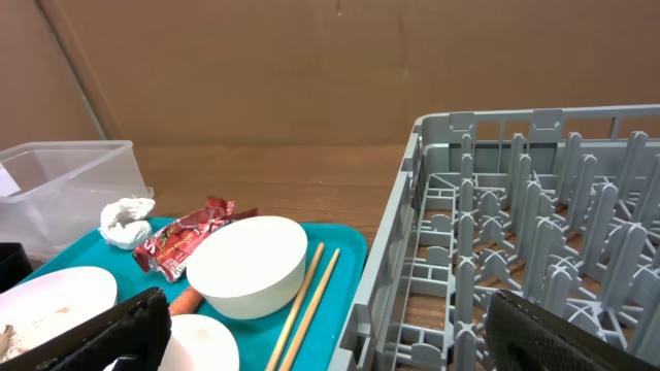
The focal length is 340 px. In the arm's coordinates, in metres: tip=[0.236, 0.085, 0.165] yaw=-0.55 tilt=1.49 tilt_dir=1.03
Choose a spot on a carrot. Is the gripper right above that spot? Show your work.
Carrot: pixel (184, 305)
Going straight down, the gripper lands: below the picture
Offset right in the picture ≈ -0.164 m
Offset up in the picture ≈ 0.154 m
Picture right, in the arm's axes = (cos(yaw), sin(yaw)) = (cos(-0.55), sin(-0.55)) = (0.853, -0.523)
Picture up, in the arm's axes = (-sin(yaw), cos(yaw)) = (0.523, 0.853)
Move = offset right × picture right + offset up × picture up = -0.164 × (0.853, -0.523) + 0.154 × (0.523, 0.853) = (-0.059, 0.217) m
Goal = tip + move = (0.236, 0.085) + (-0.059, 0.217) = (0.177, 0.302) m
Distance to move = √((-0.059)² + 0.217²) = 0.225 m
Lined up (within 0.02 m)? 0.225 ≥ 0.02, so no
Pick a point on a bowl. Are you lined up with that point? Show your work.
Bowl: pixel (245, 266)
Going straight down, the gripper lands: below the picture
Offset right in the picture ≈ -0.104 m
Offset up in the picture ≈ 0.180 m
Picture right, in the arm's axes = (cos(yaw), sin(yaw)) = (cos(-0.55), sin(-0.55)) = (0.853, -0.523)
Picture up, in the arm's axes = (-sin(yaw), cos(yaw)) = (0.523, 0.853)
Move = offset right × picture right + offset up × picture up = -0.104 × (0.853, -0.523) + 0.180 × (0.523, 0.853) = (0.005, 0.208) m
Goal = tip + move = (0.236, 0.085) + (0.005, 0.208) = (0.241, 0.293) m
Distance to move = √(0.005² + 0.208²) = 0.208 m
Lined up (within 0.02 m)? 0.208 ≥ 0.02, so no
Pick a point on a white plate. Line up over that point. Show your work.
White plate: pixel (46, 305)
Going straight down, the gripper lands: below the picture
Offset right in the picture ≈ -0.343 m
Offset up in the picture ≈ 0.186 m
Picture right, in the arm's axes = (cos(yaw), sin(yaw)) = (cos(-0.55), sin(-0.55)) = (0.853, -0.523)
Picture up, in the arm's axes = (-sin(yaw), cos(yaw)) = (0.523, 0.853)
Move = offset right × picture right + offset up × picture up = -0.343 × (0.853, -0.523) + 0.186 × (0.523, 0.853) = (-0.195, 0.338) m
Goal = tip + move = (0.236, 0.085) + (-0.195, 0.338) = (0.041, 0.423) m
Distance to move = √((-0.195)² + 0.338²) = 0.390 m
Lined up before the move (within 0.02 m)? 0.390 ≥ 0.02, so no
